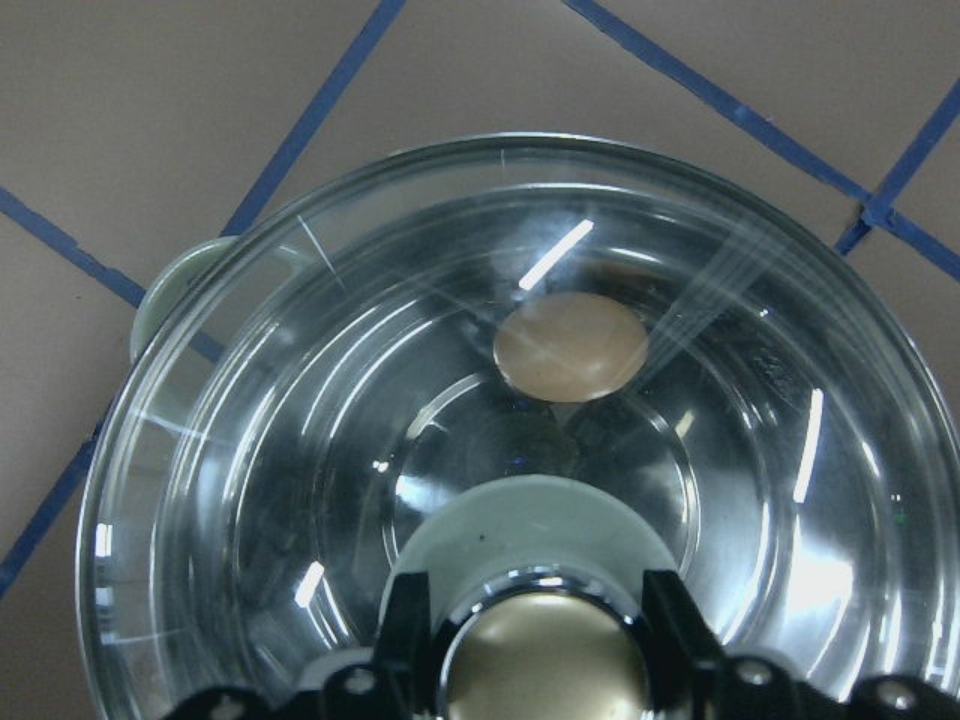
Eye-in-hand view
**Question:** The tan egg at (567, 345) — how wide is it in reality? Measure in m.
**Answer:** Approx. 0.059m

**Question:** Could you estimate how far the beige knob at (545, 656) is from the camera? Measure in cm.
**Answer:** Approx. 13.5cm

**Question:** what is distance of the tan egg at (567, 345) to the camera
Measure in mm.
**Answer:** Approx. 268mm

